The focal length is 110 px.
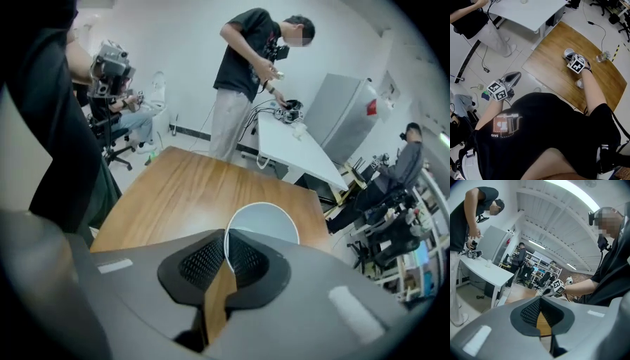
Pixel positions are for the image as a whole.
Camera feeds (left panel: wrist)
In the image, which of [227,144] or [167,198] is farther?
[227,144]

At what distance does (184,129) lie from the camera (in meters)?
1.68

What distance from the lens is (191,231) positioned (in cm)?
19.2

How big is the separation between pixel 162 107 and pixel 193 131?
63.2 cm

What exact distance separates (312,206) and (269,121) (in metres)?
0.65

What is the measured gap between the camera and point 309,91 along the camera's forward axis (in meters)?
0.85

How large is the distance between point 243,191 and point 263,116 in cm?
77.6

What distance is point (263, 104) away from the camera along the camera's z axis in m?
1.15

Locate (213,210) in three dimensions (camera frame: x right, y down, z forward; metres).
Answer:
(-0.030, 0.074, 0.232)

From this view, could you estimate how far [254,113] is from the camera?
1.27 meters

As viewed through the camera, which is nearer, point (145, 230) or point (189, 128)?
point (145, 230)

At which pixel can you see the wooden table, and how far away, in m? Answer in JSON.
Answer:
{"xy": [177, 189], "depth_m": 0.245}

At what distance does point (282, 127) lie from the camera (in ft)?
2.31

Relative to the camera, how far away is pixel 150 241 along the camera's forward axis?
0.520ft

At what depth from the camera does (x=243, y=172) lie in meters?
0.33

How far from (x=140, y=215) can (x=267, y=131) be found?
0.66 m

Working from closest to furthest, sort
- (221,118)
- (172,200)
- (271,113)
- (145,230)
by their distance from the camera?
(145,230) < (172,200) < (221,118) < (271,113)

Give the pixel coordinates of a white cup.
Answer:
[264,222]

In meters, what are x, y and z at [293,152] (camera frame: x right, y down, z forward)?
(0.329, -0.125, 0.469)
